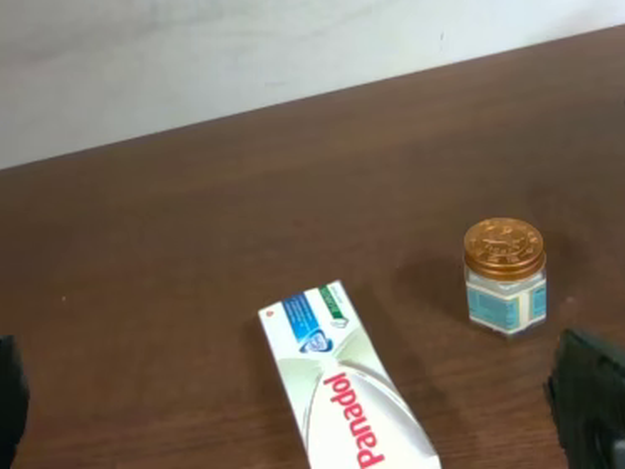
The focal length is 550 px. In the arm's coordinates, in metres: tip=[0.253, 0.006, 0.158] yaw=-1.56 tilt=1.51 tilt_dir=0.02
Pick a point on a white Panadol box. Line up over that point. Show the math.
White Panadol box: at (361, 429)
Spot straight below the gripper: below the picture
Gap right in the picture ~ -0.002 m
Gap up in the picture ~ 0.081 m
Picture right, in the arm's axes = (cos(yaw), sin(yaw)) = (cos(-1.56), sin(-1.56)) = (0.011, -1.000)
Picture up, in the arm's axes = (-sin(yaw), cos(yaw)) = (1.000, 0.011)
Move = gap right * picture right + gap up * picture up = -0.002 * (0.011, -1.000) + 0.081 * (1.000, 0.011) = (0.081, 0.003) m
Target = tip + move = (0.253, 0.006) + (0.081, 0.003) = (0.334, 0.009) m
Length of the move = sqrt(0.081**2 + 0.003**2) = 0.081 m
Lined up before the move (within 0.02 m)? 0.081 >= 0.02, so no
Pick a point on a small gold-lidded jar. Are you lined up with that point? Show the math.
Small gold-lidded jar: at (501, 242)
Spot straight below the gripper: below the picture
Gap right in the picture ~ 0.083 m
Gap up in the picture ~ 0.157 m
Picture right, in the arm's axes = (cos(yaw), sin(yaw)) = (cos(-1.56), sin(-1.56)) = (0.011, -1.000)
Picture up, in the arm's axes = (-sin(yaw), cos(yaw)) = (1.000, 0.011)
Move = gap right * picture right + gap up * picture up = 0.083 * (0.011, -1.000) + 0.157 * (1.000, 0.011) = (0.158, -0.081) m
Target = tip + move = (0.253, 0.006) + (0.158, -0.081) = (0.411, -0.075) m
Length of the move = sqrt(0.158**2 + (-0.081)**2) = 0.178 m
Lined up (within 0.02 m)? 0.178 >= 0.02, so no
